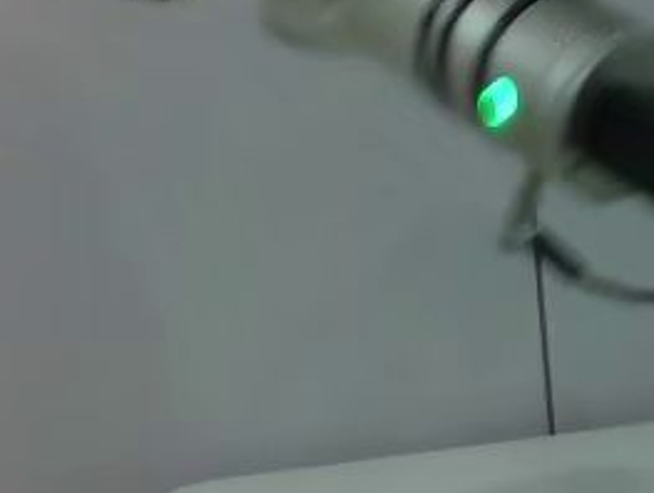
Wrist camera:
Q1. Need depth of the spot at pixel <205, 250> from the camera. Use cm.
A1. 79 cm.

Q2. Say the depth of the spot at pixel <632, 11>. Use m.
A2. 0.78 m.

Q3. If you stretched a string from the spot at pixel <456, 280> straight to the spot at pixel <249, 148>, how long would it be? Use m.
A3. 0.13 m.

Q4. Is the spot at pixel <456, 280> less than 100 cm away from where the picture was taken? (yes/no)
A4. Yes.

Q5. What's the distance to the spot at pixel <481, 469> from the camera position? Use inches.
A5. 30 in.

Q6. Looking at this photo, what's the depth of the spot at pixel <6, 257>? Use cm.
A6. 79 cm.

